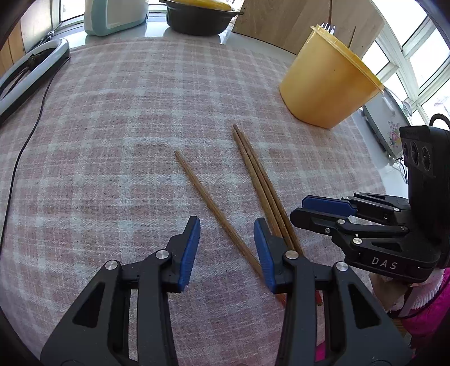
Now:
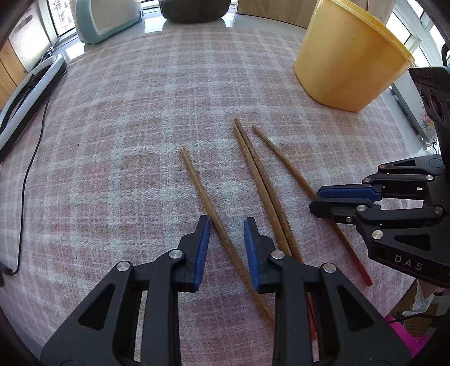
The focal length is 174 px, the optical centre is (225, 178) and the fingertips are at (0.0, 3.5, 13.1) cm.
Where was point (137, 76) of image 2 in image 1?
[146, 76]
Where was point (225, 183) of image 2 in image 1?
[227, 175]
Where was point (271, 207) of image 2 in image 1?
[264, 196]
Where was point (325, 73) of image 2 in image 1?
[306, 96]
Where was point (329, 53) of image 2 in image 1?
[311, 80]
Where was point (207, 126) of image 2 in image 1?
[211, 128]
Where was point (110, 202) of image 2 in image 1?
[121, 185]
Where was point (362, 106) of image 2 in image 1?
[334, 124]
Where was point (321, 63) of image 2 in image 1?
[304, 87]
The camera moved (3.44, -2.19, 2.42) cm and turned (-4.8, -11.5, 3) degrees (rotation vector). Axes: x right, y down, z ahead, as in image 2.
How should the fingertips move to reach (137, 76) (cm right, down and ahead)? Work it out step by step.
Same point in image 1: (146, 76)
Lens distortion: large, but it mostly cancels out here
Corrected for the turn = (146, 76) rotated by (4.8, 11.5, -3) degrees = (177, 67)
Disparity in x = 177 - 137 = 40 px
Pixels from centre = 177 - 225 = -48 px
Depth = (focal length * move right - pixels from centre * move ahead) / disparity = (174 * 3.44 - (-48) * 2.42) / 40 = (598.56 - (-116.16)) / 40 = 714.72 / 40 = 17.9 cm
Right of the camera ≈ -11.7 cm
Down from the camera ≈ -13.4 cm
Offset = (right, down, depth) - fingertips = (-11.7, -13.4, 17.9) - (0.0, 3.5, 13.1) = (-11.7, -16.9, 4.8) cm
Between the fingers? no
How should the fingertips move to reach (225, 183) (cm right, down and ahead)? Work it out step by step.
Same point in image 1: (227, 175)
Lens distortion: small
Corrected for the turn = (227, 175) rotated by (4.8, 11.5, -3) degrees = (262, 159)
Disparity in x = 262 - 225 = 37 px
Pixels from centre = 262 - 225 = 37 px
Depth = (focal length * move right - pixels from centre * move ahead) / disparity = (174 * 3.44 - 37 * 2.42) / 37 = (598.56 - 89.54) / 37 = 509.02 / 37 = 13.8 cm
Right of the camera = (x - centre x) * depth / focal length = (225 - 225) * 13.8 / 174 = 0.0 cm
Down from the camera = (y - centre y) * depth / focal length = (183 - 178) * 13.8 / 174 = 0.4 cm
Offset = (right, down, depth) - fingertips = (0.0, 0.4, 13.8) - (0.0, 3.5, 13.1) = (0.0, -3.1, 0.7) cm
Between the fingers? no
